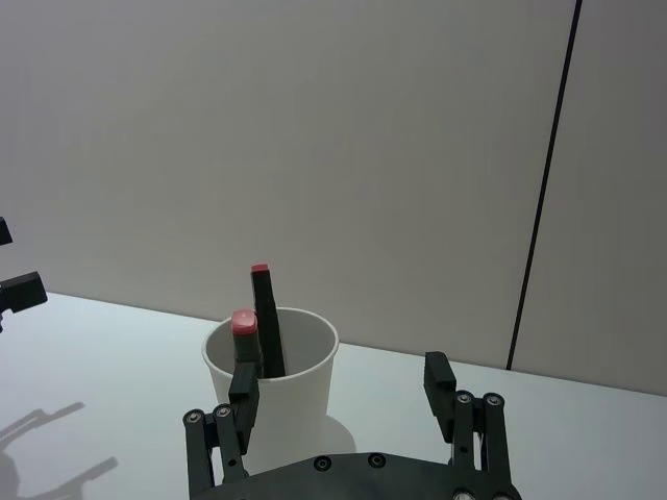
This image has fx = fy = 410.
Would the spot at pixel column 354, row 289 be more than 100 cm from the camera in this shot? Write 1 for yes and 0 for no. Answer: 0
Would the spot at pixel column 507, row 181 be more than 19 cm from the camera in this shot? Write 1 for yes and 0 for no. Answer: 1
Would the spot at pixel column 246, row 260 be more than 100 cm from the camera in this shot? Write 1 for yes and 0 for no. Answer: 0
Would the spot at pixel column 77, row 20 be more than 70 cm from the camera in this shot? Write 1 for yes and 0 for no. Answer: 0
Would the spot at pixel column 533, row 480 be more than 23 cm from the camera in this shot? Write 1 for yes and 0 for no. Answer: 1
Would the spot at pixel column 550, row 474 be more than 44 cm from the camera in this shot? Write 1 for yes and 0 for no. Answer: 0
